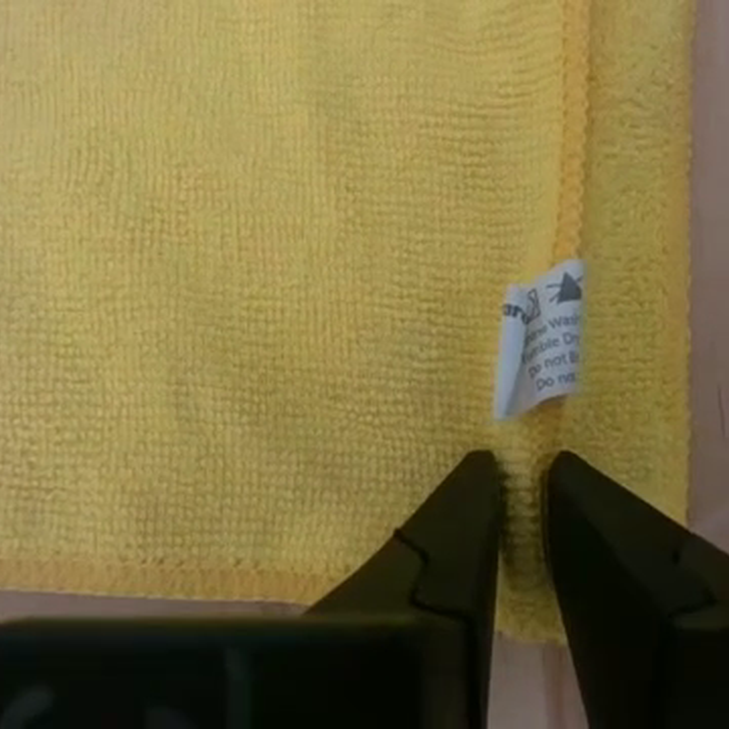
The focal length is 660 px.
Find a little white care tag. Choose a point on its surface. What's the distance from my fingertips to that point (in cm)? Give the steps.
Where the fingertips would meet: pixel (523, 484), depth ≈ 11.0 cm
Little white care tag: pixel (543, 337), depth ≈ 11.2 cm
Forward = object depth − fingertip depth = 11.2 − 11.0 = 0.2 cm
Right of the fingertips ≈ 0.4 cm
Down from the fingertips ≈ -2.5 cm
Distance = √(forward² + right² + down²) = √(0.2² + 0.4² + (-2.5)²) = 2.5 cm
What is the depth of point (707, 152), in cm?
11.8
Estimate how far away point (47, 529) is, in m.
0.111
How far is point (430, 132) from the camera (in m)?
0.119
